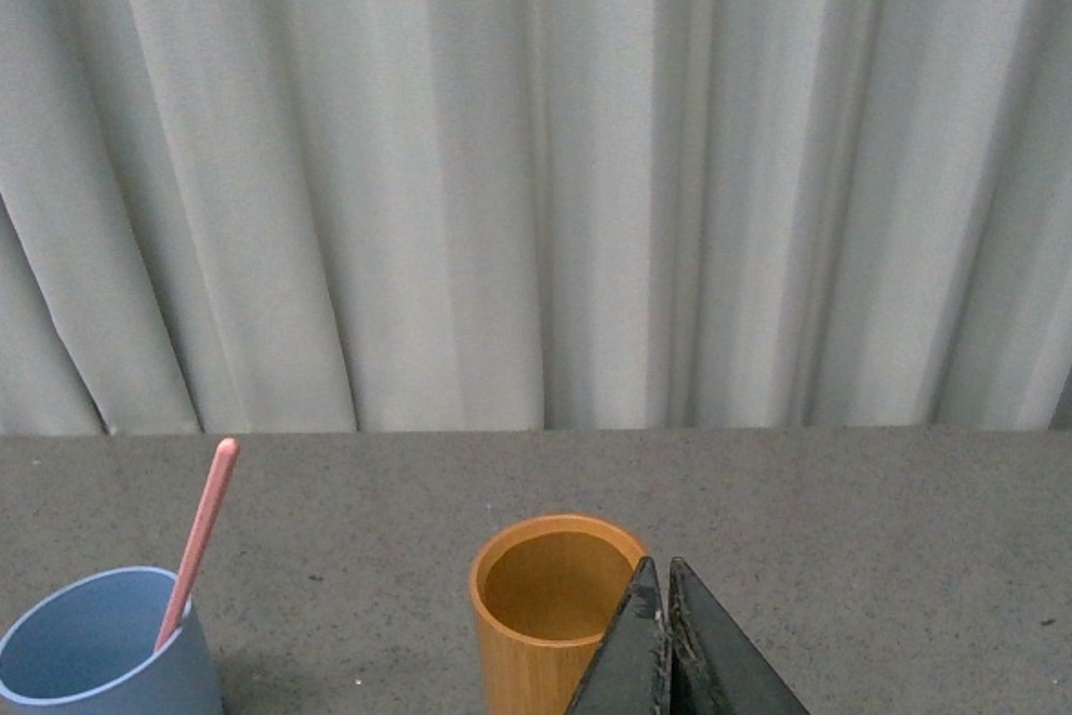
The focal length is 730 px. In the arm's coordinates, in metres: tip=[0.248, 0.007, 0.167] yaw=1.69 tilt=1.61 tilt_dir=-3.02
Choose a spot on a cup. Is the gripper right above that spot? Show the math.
Cup: pixel (128, 712)
Where the gripper would land: below the image
Gap right in the image ≈ -0.210 m
Gap up in the image ≈ 0.133 m
Image right, in the arm's axes = (cos(yaw), sin(yaw)) = (cos(1.69), sin(1.69)) = (-0.119, 0.993)
Image up, in the arm's axes = (-sin(yaw), cos(yaw)) = (-0.993, -0.119)
Move = gap right · image right + gap up · image up = -0.210 · (-0.119, 0.993) + 0.133 · (-0.993, -0.119) = (-0.107, -0.224) m
Goal = tip + move = (0.248, 0.007) + (-0.107, -0.224) = (0.141, -0.217) m
Length of the move = √((-0.107)² + (-0.224)²) = 0.248 m
Lined up (within 0.02 m)? 0.248 ≥ 0.02, so no
